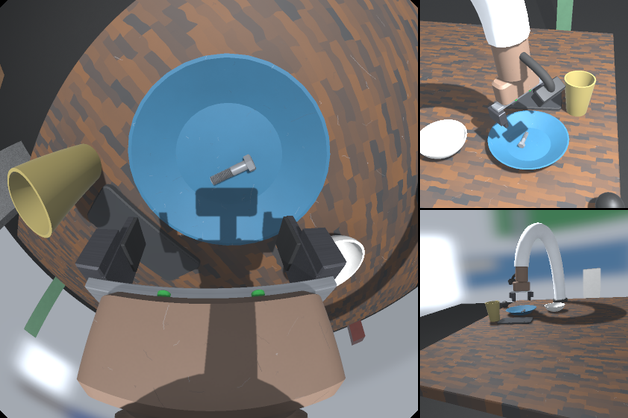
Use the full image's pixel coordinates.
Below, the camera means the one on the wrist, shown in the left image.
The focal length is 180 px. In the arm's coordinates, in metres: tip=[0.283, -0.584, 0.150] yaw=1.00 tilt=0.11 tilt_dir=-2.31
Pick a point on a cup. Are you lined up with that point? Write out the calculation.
Cup: pixel (52, 186)
Spot straight below the gripper: (218, 185)
Offset right in the picture ≈ -0.115 m
Offset up in the picture ≈ 0.032 m
Picture right, in the arm's axes = (cos(yaw), sin(yaw)) = (cos(1.00), sin(1.00)) = (0.540, 0.841)
Picture up, in the arm's axes = (-sin(yaw), cos(yaw)) = (-0.841, 0.540)
Move = offset right × picture right + offset up × picture up = -0.115 × (0.540, 0.841) + 0.032 × (-0.841, 0.540) = (-0.089, -0.079) m
New position = tip + move = (0.283, -0.584) + (-0.089, -0.079) = (0.194, -0.663) m
Length of the move = √((-0.089)² + (-0.079)²) = 0.119 m
Lined up (within 0.02 m)? 0.119 ≥ 0.02, so no
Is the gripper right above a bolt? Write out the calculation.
Bolt: pixel (234, 170)
Spot straight below the gripper: (218, 185)
Offset right in the picture ≈ 0.013 m
Offset up in the picture ≈ 0.018 m
Picture right, in the arm's axes = (cos(yaw), sin(yaw)) = (cos(1.00), sin(1.00)) = (0.540, 0.841)
Picture up, in the arm's axes = (-sin(yaw), cos(yaw)) = (-0.841, 0.540)
Move = offset right × picture right + offset up × picture up = 0.013 × (0.540, 0.841) + 0.018 × (-0.841, 0.540) = (-0.008, 0.021) m
New position = tip + move = (0.283, -0.584) + (-0.008, 0.021) = (0.275, -0.563) m
Length of the move = √((-0.008)² + 0.021²) = 0.022 m
Lined up (within 0.02 m)? 0.022 ≥ 0.02, so no
